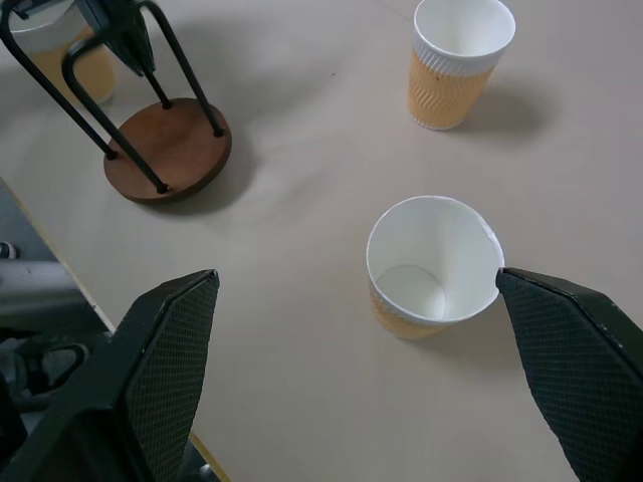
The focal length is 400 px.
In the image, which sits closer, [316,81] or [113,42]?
[113,42]

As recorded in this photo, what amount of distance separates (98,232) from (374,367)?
0.786ft

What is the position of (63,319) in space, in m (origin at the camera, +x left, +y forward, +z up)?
(0.318, 0.493, -0.100)

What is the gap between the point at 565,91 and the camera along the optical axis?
37.2cm

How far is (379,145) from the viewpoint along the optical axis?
35.1cm

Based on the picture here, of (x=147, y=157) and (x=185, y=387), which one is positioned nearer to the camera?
(x=185, y=387)

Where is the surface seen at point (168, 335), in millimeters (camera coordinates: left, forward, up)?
(27, 71, -17)

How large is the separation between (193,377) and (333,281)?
22.2cm

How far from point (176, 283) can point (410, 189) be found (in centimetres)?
27.4

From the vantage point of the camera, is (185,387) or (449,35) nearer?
(185,387)

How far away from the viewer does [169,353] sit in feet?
0.233

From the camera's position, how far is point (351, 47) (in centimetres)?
39.6

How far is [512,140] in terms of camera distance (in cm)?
35.2

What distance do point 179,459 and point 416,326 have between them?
178mm

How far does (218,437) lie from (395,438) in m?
0.115

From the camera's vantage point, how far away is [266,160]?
34.5cm

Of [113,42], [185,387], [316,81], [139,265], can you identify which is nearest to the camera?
[185,387]

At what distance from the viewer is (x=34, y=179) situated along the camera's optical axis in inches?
13.40

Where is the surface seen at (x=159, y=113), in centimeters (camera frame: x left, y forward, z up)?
(13.8, 34.7, 11.1)

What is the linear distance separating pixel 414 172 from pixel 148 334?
304mm

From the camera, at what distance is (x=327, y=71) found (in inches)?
15.13

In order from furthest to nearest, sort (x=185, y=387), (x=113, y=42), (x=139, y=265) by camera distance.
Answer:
(x=139, y=265), (x=113, y=42), (x=185, y=387)

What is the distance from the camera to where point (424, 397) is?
264 mm
